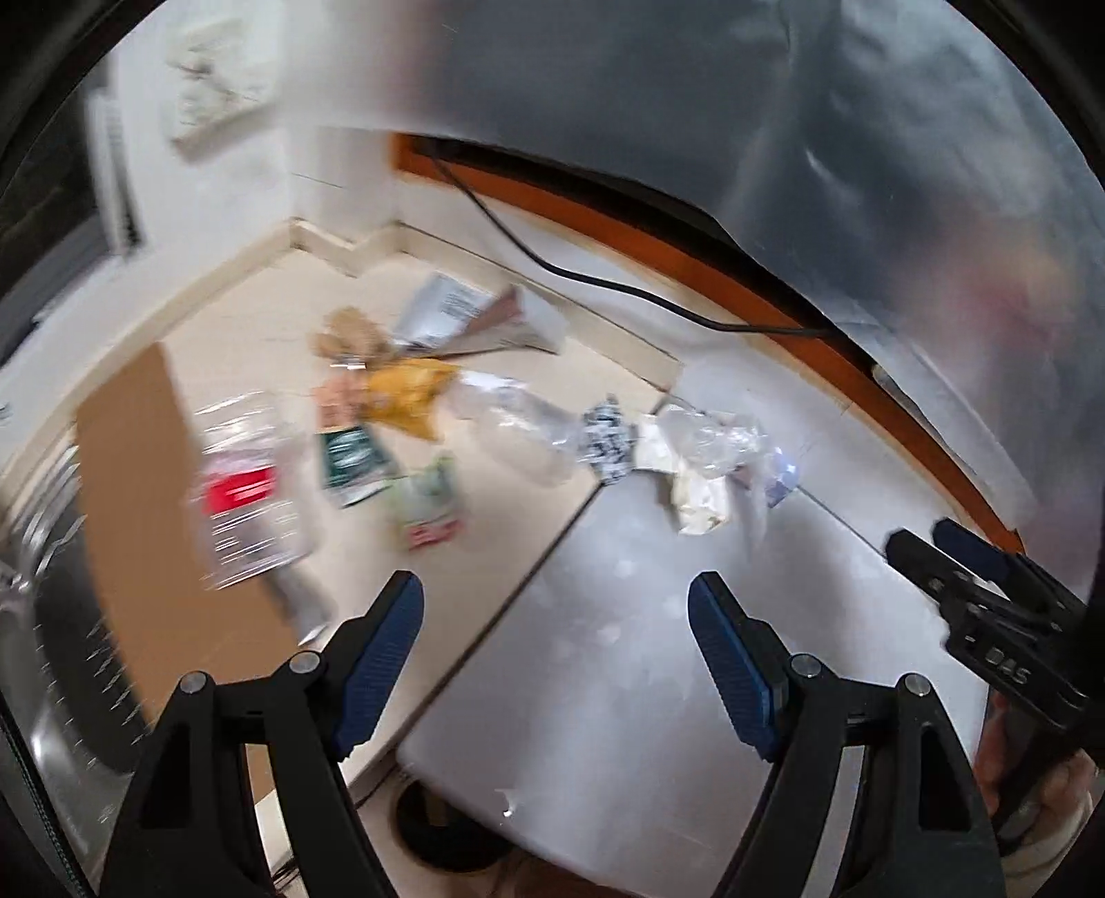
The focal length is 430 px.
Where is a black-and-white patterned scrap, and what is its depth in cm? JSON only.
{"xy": [608, 436], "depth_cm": 32.7}
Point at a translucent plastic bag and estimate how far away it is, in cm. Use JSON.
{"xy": [716, 443], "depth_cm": 30.3}
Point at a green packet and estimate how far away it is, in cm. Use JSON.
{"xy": [349, 456], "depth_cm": 27.0}
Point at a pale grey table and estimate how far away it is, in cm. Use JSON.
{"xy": [622, 664], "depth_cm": 26.2}
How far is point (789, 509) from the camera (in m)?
0.354
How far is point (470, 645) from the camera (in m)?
0.255
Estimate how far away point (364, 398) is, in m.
0.297
